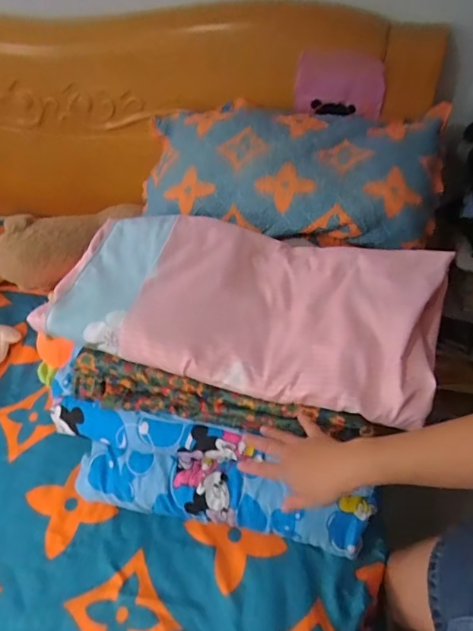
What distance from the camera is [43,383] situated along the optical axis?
1.001 m

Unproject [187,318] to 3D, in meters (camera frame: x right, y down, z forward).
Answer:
(-0.074, 0.004, 0.683)

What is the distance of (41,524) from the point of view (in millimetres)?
831

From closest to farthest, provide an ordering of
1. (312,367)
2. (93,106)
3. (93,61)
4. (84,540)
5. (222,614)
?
(312,367) < (222,614) < (84,540) < (93,106) < (93,61)

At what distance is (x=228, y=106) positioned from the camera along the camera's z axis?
1.035 metres

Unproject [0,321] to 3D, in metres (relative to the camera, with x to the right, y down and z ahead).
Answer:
(-0.619, 0.015, 1.189)

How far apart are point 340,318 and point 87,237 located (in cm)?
69.0

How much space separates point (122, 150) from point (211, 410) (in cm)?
88.5

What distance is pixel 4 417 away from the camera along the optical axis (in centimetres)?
97.5

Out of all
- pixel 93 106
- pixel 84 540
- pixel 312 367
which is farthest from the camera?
pixel 93 106

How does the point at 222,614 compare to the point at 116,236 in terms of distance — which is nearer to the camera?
the point at 222,614

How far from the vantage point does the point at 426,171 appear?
927mm

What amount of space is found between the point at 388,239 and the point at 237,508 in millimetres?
552

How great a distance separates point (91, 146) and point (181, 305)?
2.558 feet

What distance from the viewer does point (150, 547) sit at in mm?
794

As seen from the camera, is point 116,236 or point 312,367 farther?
point 116,236

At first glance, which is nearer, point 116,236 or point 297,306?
point 297,306

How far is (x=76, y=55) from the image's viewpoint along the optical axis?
4.672ft

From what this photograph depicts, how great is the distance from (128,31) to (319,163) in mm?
747

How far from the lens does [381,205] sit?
0.835 m

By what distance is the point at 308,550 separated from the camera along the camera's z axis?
0.771m

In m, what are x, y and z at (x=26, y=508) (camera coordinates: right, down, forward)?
(-0.394, 0.362, 0.851)

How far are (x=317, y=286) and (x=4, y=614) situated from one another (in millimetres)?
735
